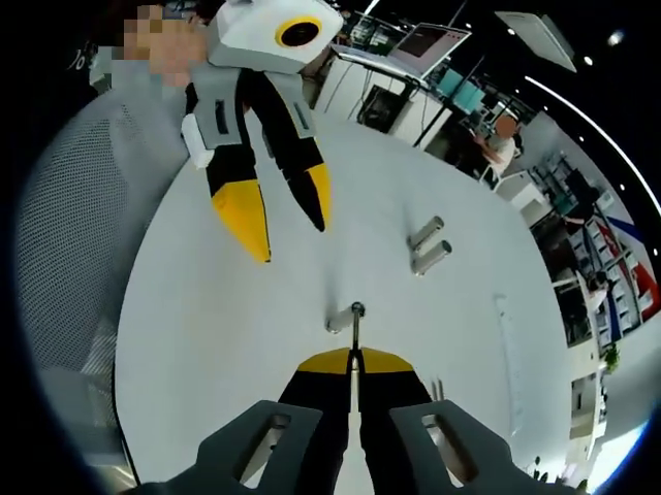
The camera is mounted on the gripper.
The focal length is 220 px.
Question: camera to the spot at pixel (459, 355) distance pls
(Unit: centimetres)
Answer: It's about 25.9 cm away.

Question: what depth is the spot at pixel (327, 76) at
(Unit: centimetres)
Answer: I'd estimate 138.8 cm.

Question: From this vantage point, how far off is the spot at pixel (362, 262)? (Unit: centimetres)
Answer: The spot at pixel (362, 262) sits about 27.7 cm away.

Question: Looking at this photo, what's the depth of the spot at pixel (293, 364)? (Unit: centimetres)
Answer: About 18.5 cm from the camera.

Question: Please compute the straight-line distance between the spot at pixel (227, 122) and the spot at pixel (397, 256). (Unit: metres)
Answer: approx 0.268 m

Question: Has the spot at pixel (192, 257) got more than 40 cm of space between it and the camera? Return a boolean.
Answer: false

